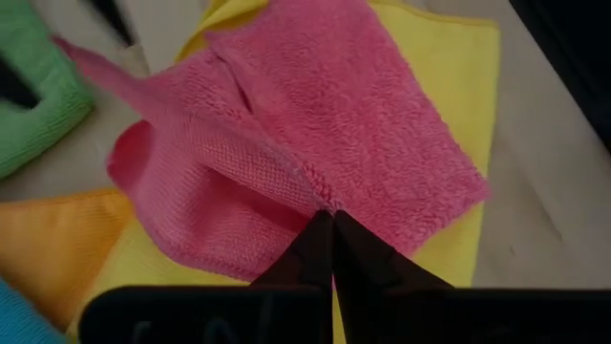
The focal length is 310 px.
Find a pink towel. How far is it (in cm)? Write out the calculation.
Location: (291, 128)
Opposite edges: (109, 171), (434, 109)
Size in the image = √((434 − 109)² + (171 − 109)²) = 331 px
Physical size ≈ 16.7 cm
Distance from the camera = focal length × physical size ÷ size in the image = 310 × 16.7 ÷ 331 = 15.6 cm
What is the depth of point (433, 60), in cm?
19.5
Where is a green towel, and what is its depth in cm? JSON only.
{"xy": [32, 128], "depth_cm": 17.1}
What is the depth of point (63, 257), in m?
0.157
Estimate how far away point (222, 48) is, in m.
0.163
